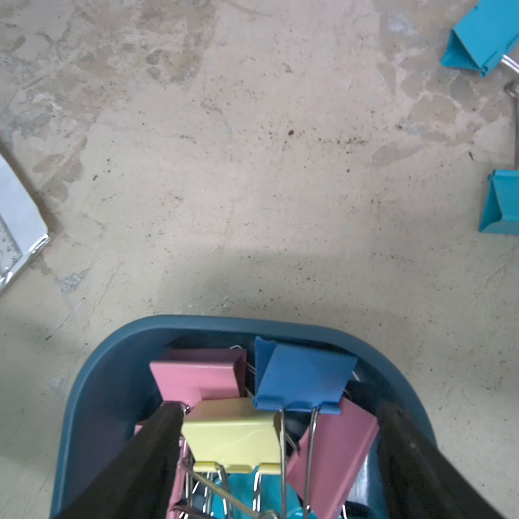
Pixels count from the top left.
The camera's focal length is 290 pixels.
tool tip to the blue folding clip at (303, 378) along axis: 0.045 m
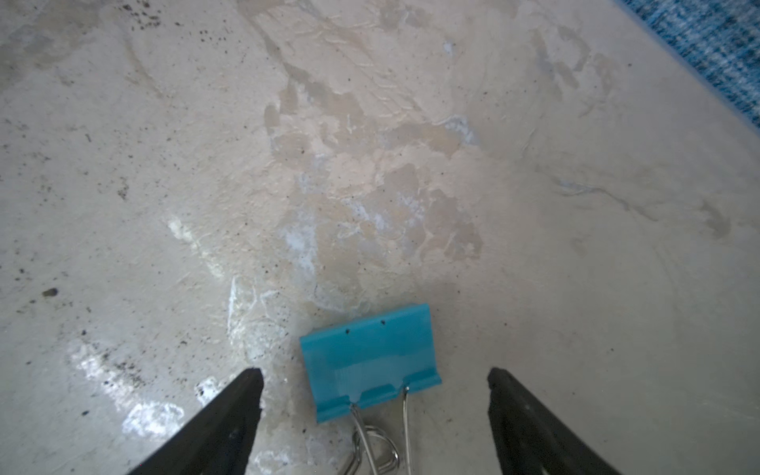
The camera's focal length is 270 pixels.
tool tip to the clip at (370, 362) along axis: 0.009 m
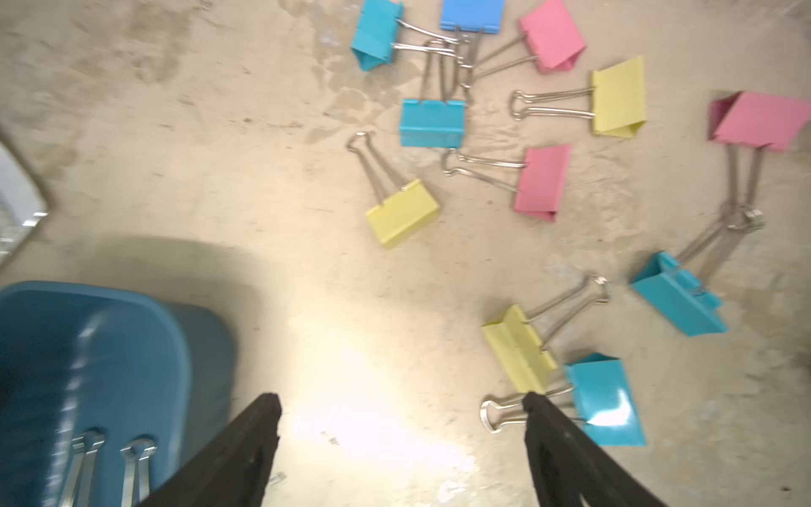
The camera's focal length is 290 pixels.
tool tip to the teal clip at (608, 399) along axis: 0.068 m
